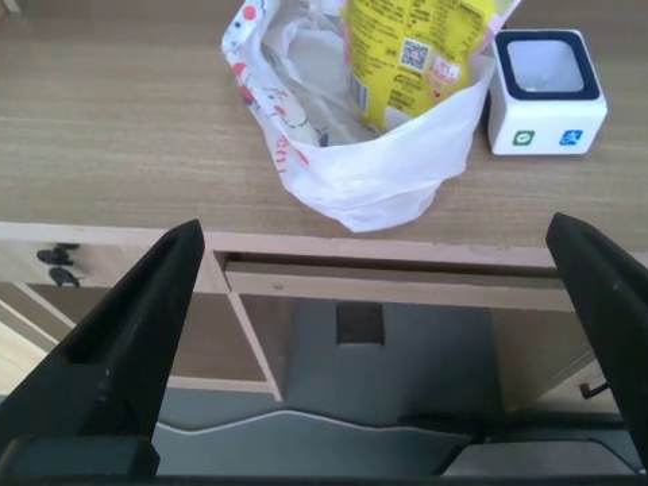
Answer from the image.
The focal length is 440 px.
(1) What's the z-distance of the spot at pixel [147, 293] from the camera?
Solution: Approx. 9.8 cm
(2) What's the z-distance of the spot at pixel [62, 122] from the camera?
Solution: Approx. 46.2 cm
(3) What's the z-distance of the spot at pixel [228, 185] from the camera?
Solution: Approx. 41.5 cm
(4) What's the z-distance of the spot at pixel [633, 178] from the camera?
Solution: Approx. 42.2 cm
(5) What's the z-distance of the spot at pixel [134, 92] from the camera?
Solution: Approx. 48.8 cm
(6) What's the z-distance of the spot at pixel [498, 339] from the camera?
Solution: Approx. 104.5 cm
